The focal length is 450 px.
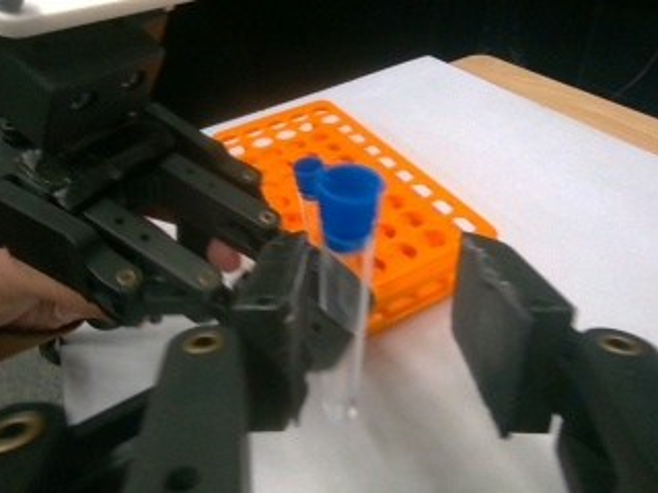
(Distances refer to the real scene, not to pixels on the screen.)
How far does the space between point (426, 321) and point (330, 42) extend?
1.116 m

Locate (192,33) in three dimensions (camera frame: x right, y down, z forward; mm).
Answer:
(-309, -483, 1015)

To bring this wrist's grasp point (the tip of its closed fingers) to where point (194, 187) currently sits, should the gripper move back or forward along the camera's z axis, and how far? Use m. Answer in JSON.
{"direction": "forward", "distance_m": 0.050}

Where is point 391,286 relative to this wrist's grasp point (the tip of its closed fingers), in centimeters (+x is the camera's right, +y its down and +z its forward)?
(2.4, 1.6, 13.8)

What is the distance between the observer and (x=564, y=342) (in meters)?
0.072

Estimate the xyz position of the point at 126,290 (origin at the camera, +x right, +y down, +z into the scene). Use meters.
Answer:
(-0.057, 0.013, 0.127)

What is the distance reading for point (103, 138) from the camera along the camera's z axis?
162 millimetres

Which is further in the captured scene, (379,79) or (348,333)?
(379,79)

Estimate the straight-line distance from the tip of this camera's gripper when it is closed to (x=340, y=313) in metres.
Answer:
0.024

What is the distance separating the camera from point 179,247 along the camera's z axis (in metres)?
0.143

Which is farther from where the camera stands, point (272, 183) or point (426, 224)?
point (272, 183)

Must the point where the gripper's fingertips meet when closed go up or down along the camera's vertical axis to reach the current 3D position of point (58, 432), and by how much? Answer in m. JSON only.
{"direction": "down", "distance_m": 0.017}

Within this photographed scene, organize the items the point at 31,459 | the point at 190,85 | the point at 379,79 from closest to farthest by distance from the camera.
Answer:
the point at 31,459, the point at 379,79, the point at 190,85

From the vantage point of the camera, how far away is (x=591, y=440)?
0.212 feet

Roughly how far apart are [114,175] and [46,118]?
26 mm

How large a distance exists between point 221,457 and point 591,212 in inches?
14.55

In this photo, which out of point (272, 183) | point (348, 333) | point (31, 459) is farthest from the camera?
point (272, 183)

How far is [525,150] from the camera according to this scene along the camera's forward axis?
16.37 inches

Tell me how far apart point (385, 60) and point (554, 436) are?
1.316 metres

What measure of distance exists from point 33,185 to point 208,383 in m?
0.116

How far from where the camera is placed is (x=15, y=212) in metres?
0.134

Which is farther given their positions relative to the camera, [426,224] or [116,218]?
[426,224]

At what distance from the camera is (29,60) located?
131mm

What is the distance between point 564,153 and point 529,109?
0.294ft

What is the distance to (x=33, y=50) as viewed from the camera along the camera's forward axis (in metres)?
0.133

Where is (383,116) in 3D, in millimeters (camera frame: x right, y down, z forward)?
(62, -147, 500)

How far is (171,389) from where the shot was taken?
0.199ft
